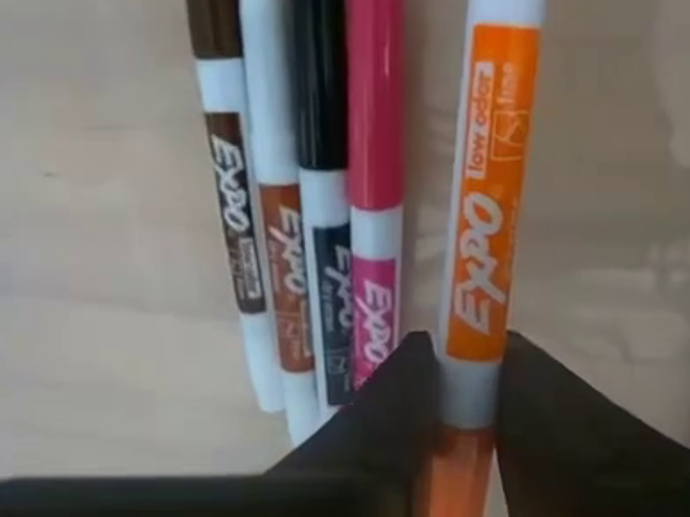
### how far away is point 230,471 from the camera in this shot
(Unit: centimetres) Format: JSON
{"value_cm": 19.2}

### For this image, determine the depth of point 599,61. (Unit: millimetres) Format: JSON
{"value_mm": 106}

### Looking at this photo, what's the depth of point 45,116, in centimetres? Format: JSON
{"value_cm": 16.4}

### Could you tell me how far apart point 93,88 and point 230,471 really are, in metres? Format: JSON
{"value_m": 0.122}

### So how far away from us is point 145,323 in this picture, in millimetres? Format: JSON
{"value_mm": 180}

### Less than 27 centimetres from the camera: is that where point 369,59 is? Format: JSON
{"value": true}

